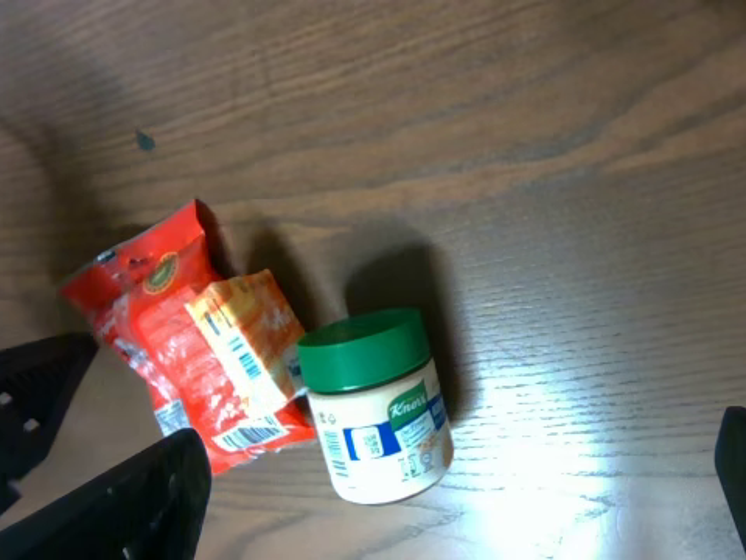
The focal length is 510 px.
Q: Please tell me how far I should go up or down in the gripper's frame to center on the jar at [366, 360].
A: Down: 5.9 centimeters.
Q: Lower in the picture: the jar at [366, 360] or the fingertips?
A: The fingertips.
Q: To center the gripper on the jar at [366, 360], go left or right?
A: Left.
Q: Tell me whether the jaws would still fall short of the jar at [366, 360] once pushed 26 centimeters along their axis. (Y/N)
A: N.
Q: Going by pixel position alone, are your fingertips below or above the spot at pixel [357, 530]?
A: Above.
